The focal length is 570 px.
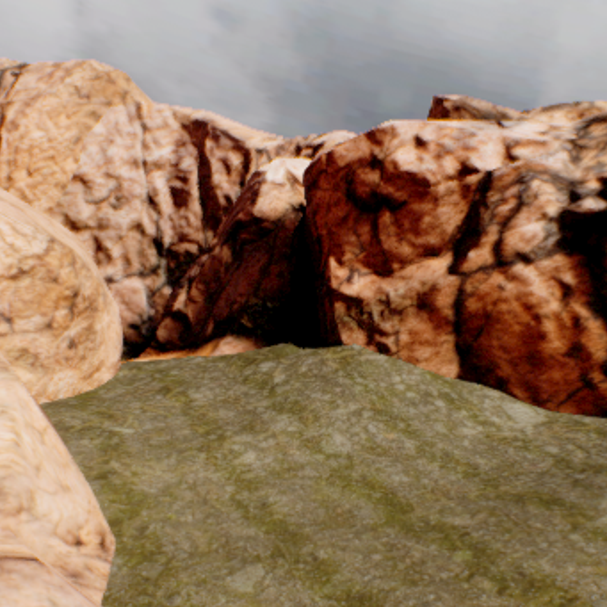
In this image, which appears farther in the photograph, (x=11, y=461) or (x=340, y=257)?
(x=340, y=257)

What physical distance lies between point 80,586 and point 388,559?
6166mm

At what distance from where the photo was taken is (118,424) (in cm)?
1918

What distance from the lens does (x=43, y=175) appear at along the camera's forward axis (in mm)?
57824

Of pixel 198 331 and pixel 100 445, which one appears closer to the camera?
pixel 100 445

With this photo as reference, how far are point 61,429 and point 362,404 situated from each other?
1020 centimetres

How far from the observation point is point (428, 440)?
61.0 feet

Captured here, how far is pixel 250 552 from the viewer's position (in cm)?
1219

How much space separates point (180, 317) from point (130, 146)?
2762 centimetres

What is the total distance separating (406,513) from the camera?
45.8 ft

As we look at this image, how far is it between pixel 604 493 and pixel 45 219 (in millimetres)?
26369

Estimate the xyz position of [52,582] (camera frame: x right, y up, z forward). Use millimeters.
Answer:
(-3495, -3919, 7699)

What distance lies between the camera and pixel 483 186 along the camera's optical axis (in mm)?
25091

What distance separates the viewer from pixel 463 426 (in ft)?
64.8

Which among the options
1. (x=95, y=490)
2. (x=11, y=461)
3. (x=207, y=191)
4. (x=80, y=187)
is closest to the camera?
(x=11, y=461)

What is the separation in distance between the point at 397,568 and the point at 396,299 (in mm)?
14773

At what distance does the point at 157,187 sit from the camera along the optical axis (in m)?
55.7

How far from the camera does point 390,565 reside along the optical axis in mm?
11392

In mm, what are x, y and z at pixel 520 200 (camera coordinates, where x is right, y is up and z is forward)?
(8991, 4115, 23759)

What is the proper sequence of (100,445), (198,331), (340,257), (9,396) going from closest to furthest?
(9,396) → (100,445) → (340,257) → (198,331)

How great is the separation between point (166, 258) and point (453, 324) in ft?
113

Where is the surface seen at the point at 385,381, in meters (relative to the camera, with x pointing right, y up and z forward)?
(3.29, -3.19, 22.27)
